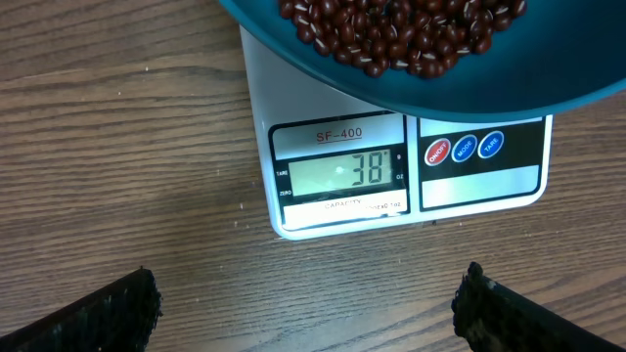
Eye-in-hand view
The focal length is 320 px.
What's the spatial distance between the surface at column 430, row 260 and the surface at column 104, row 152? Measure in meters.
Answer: 0.196 m
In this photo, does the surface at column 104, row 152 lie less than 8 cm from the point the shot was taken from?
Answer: No
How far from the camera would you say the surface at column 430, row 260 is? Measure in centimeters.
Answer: 19.2 cm
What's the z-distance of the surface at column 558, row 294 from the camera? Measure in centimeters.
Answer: 20.1 cm
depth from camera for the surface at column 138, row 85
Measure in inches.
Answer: 6.5 in
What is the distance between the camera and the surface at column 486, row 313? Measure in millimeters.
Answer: 85 mm
